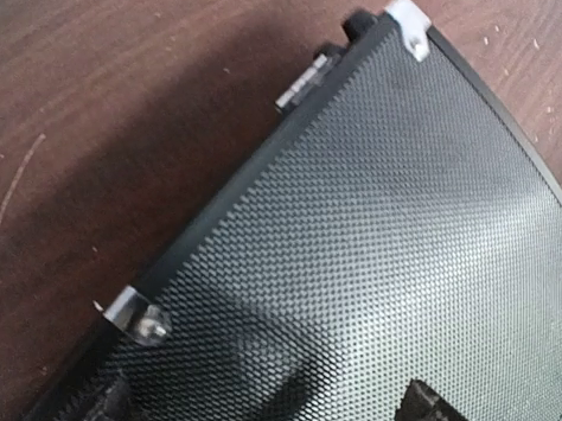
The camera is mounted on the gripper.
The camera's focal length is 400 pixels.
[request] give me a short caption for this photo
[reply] a close-up of a black textured panel with shiny metal fittings on a dark wooden surface.
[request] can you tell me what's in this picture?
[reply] it shows a dark, dotted panel with a black frame and silvery clips lying on brown wood, with dark shapes that may be gripper tips at the bottom edge.
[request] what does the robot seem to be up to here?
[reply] it seems to be reaching toward or handling a flat panel, though the exact task isn't clear.
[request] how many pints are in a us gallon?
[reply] 8 pints
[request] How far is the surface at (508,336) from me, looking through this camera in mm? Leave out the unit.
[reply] 138
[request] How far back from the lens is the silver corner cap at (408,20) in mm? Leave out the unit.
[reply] 134
